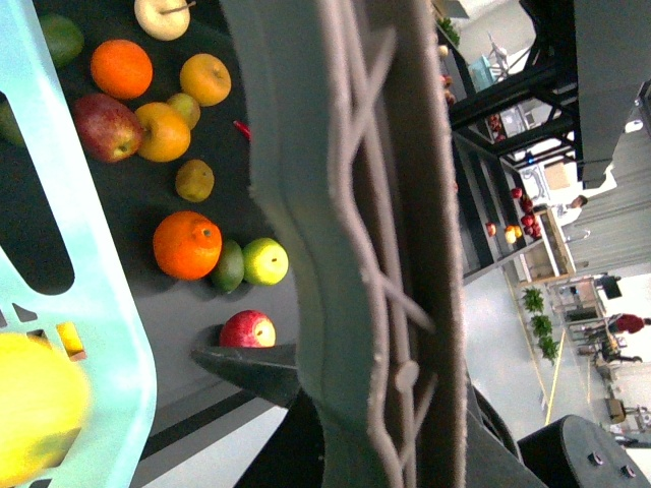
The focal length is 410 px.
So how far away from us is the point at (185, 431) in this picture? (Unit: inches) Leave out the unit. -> 19.2
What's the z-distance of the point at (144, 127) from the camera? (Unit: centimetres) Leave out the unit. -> 52.6
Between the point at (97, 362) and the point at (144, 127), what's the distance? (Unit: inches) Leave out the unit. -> 15.6
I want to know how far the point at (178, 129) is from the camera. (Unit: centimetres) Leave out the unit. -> 55.1
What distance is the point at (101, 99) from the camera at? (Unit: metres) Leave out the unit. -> 0.482
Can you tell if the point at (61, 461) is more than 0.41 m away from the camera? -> No
